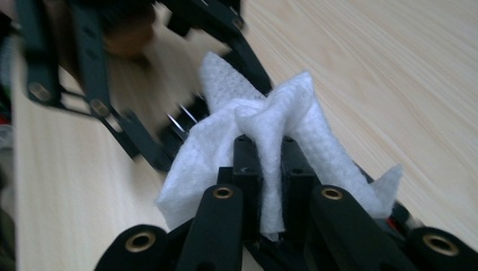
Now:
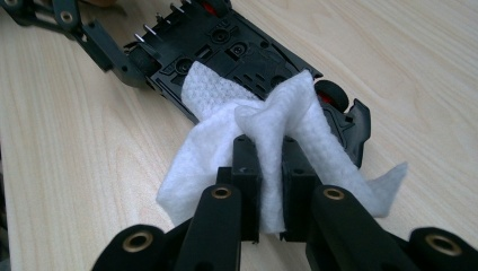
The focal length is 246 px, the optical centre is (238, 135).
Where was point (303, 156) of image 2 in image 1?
on the gripper
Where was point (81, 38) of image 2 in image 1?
moved
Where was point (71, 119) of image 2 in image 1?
[98, 178]
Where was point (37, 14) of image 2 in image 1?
moved
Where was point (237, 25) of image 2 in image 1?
moved
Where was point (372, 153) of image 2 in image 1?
hidden
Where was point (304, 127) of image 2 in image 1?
moved
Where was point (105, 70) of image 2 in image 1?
moved
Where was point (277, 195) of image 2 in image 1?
moved
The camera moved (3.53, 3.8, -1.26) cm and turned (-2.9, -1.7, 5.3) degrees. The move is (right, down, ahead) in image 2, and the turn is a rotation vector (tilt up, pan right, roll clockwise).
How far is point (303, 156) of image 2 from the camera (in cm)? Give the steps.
Match in image 1: it moves with the camera, so can't triangulate
Depth ~ 8.1 cm
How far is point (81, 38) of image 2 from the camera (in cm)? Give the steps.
Match in image 1: it moved, so can't triangulate
Depth ~ 13.7 cm
